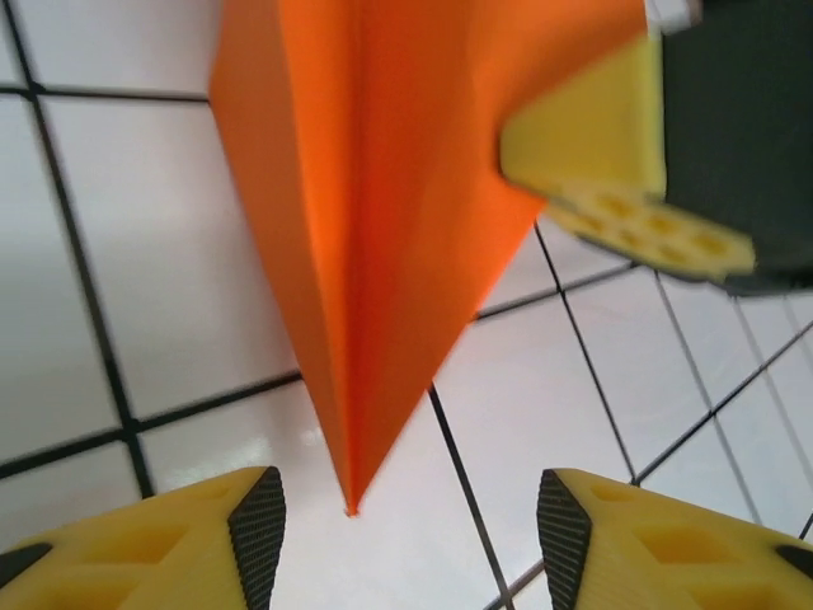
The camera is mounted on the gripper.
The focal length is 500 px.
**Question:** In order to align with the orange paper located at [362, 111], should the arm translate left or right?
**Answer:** Left.

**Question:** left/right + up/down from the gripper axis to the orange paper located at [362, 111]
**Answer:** 14 millimeters to the left and 59 millimeters up.

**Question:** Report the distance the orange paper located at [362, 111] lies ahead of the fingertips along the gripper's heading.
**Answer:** 87 millimeters.

